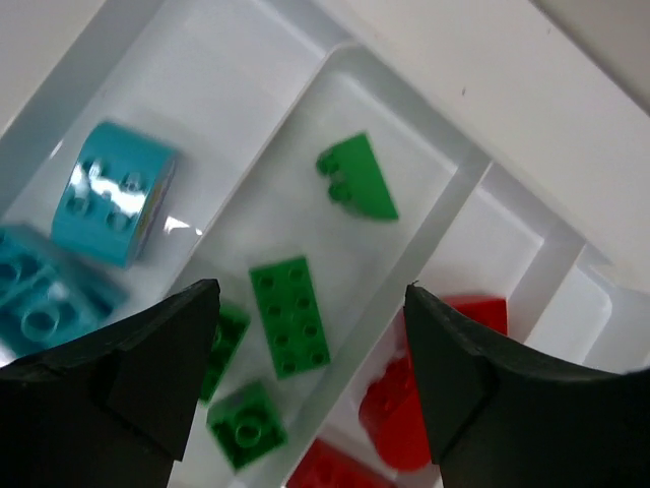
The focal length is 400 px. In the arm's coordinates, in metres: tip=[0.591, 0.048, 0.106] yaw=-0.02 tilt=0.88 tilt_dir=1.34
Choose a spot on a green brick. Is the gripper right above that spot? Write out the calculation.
Green brick: at (282, 287)
Where the gripper would land: (283, 275)
Offset right in the picture ~ -0.001 m
Offset up in the picture ~ -0.006 m
Picture right, in the arm's axes = (cos(yaw), sin(yaw)) = (cos(-0.02), sin(-0.02)) = (1.000, -0.020)
Picture up, in the arm's axes = (-sin(yaw), cos(yaw)) = (0.020, 1.000)
Move = offset right * picture right + offset up * picture up = -0.001 * (1.000, -0.020) + (-0.006) * (0.020, 1.000) = (-0.001, -0.006) m
New position = tip + move = (0.591, 0.048) + (-0.001, -0.006) = (0.590, 0.042) m
Distance to move = sqrt((-0.001)**2 + (-0.006)**2) = 0.006 m
Lined up (within 0.02 m)? 0.006 < 0.02, so yes
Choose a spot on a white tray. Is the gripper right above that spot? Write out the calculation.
White tray: at (249, 83)
Where the gripper would land: (283, 275)
Offset right in the picture ~ -0.018 m
Offset up in the picture ~ 0.101 m
Picture right, in the arm's axes = (cos(yaw), sin(yaw)) = (cos(-0.02), sin(-0.02)) = (1.000, -0.020)
Picture up, in the arm's axes = (-sin(yaw), cos(yaw)) = (0.020, 1.000)
Move = offset right * picture right + offset up * picture up = -0.018 * (1.000, -0.020) + 0.101 * (0.020, 1.000) = (-0.016, 0.101) m
New position = tip + move = (0.591, 0.048) + (-0.016, 0.101) = (0.575, 0.149) m
Distance to move = sqrt((-0.016)**2 + 0.101**2) = 0.102 m
Lined up (within 0.02 m)? 0.102 >= 0.02, so no
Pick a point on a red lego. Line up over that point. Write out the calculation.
Red lego: at (326, 467)
Where the gripper would land: (283, 275)
Offset right in the picture ~ 0.023 m
Offset up in the picture ~ -0.105 m
Picture right, in the arm's axes = (cos(yaw), sin(yaw)) = (cos(-0.02), sin(-0.02)) = (1.000, -0.020)
Picture up, in the arm's axes = (-sin(yaw), cos(yaw)) = (0.020, 1.000)
Move = offset right * picture right + offset up * picture up = 0.023 * (1.000, -0.020) + (-0.105) * (0.020, 1.000) = (0.021, -0.105) m
New position = tip + move = (0.591, 0.048) + (0.021, -0.105) = (0.612, -0.057) m
Distance to move = sqrt(0.021**2 + (-0.105)**2) = 0.107 m
Already lined up (within 0.02 m)? 0.107 >= 0.02, so no
